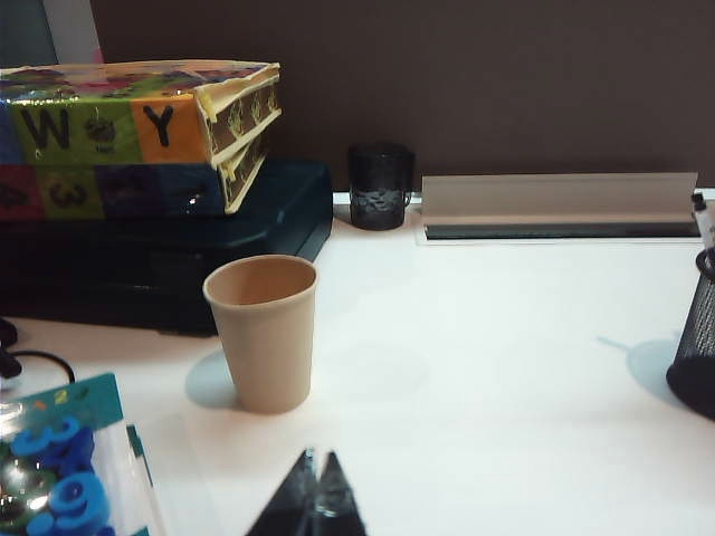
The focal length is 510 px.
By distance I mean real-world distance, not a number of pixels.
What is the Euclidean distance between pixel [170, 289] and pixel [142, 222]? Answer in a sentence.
My estimate is 6.7 centimetres.
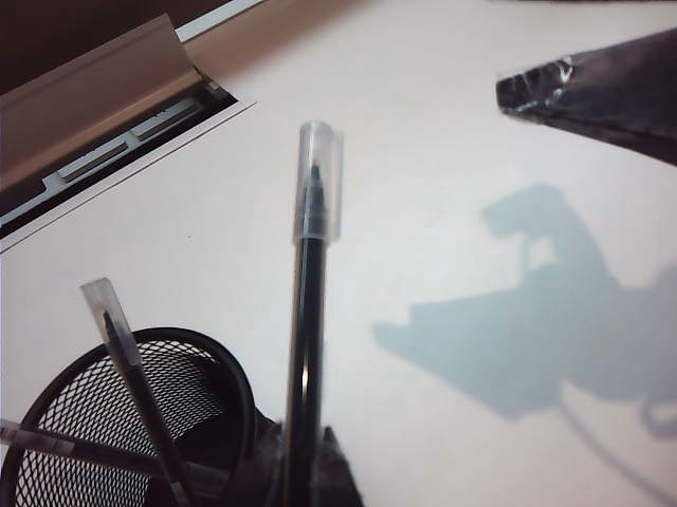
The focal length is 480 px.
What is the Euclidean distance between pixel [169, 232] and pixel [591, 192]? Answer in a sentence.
My estimate is 29.9 centimetres.
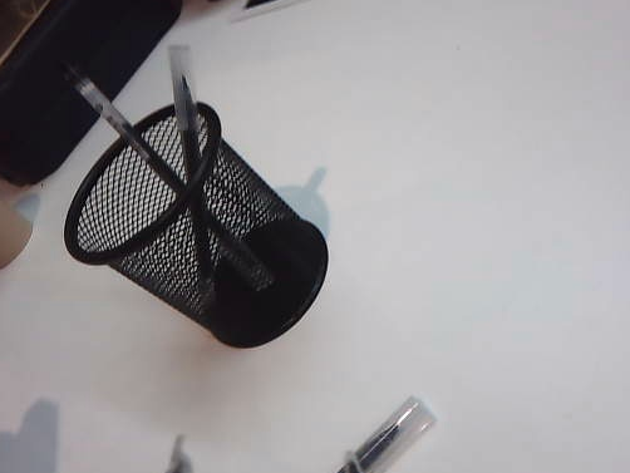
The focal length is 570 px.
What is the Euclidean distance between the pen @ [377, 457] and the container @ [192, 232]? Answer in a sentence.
My estimate is 11.9 centimetres.
